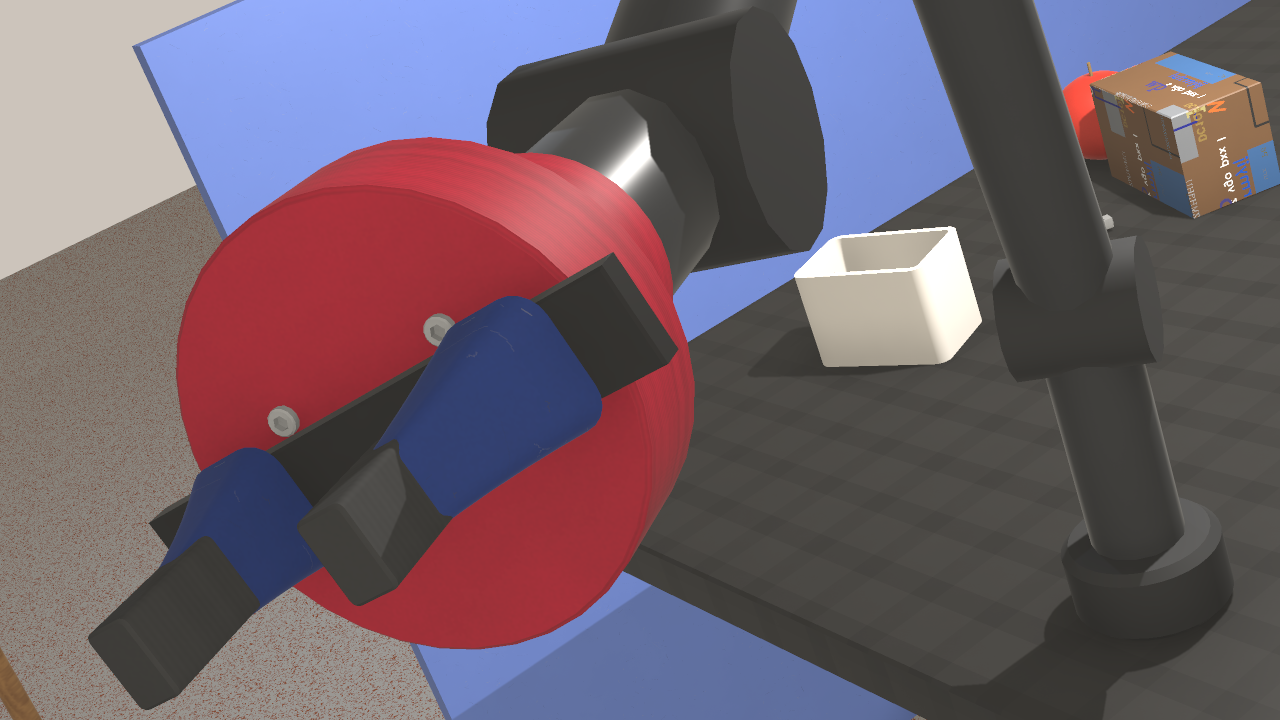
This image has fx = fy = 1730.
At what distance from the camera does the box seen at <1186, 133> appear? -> 1.11 metres
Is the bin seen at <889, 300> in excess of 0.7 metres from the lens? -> yes
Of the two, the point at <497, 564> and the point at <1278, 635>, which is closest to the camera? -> the point at <497, 564>
